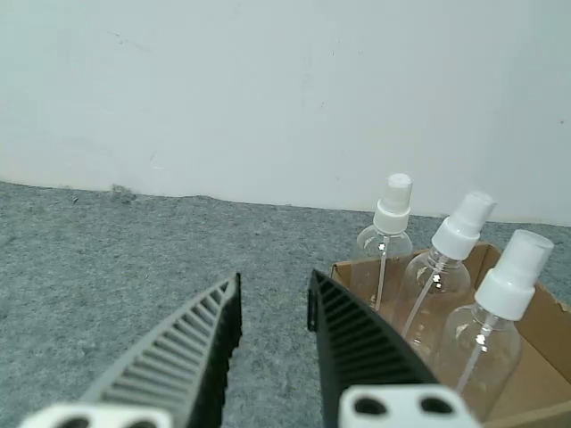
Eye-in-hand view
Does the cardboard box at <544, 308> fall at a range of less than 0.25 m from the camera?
no
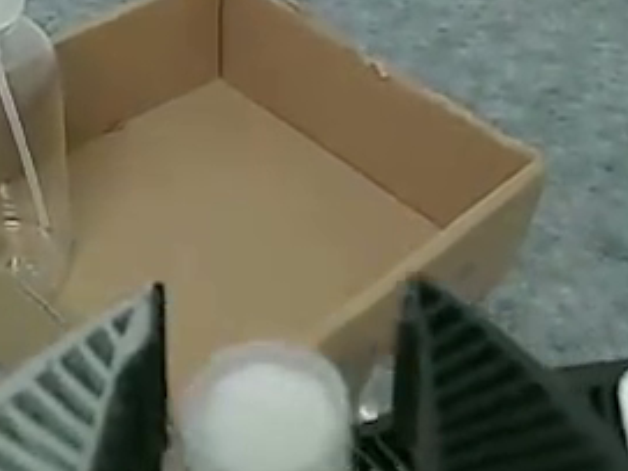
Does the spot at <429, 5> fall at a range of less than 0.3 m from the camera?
no
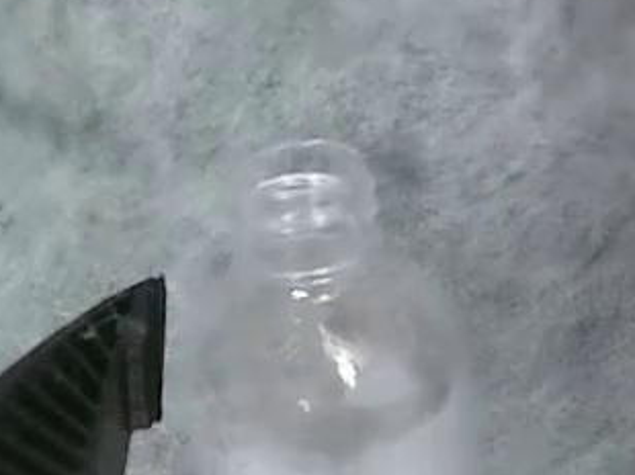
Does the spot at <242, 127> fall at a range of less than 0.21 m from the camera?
yes
